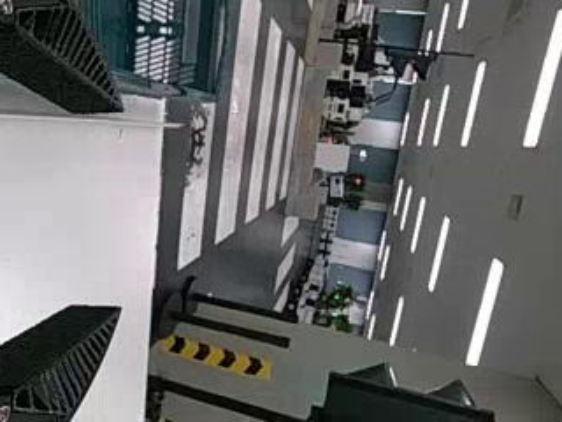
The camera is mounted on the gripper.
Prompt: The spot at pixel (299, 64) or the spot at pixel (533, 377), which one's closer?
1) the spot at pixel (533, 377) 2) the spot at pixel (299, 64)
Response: 1

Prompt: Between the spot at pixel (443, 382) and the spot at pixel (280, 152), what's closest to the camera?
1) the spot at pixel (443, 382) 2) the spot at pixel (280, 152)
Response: 1

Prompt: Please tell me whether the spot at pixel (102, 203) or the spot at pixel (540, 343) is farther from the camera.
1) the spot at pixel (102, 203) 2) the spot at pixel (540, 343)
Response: 2

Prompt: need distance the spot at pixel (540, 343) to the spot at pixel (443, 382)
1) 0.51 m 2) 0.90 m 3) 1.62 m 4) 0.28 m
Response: 2

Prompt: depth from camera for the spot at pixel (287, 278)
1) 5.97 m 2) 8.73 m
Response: 2

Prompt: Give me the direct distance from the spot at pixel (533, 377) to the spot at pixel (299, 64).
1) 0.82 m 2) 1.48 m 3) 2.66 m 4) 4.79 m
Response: 4

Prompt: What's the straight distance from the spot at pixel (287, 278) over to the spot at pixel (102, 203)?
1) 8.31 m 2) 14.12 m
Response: 1

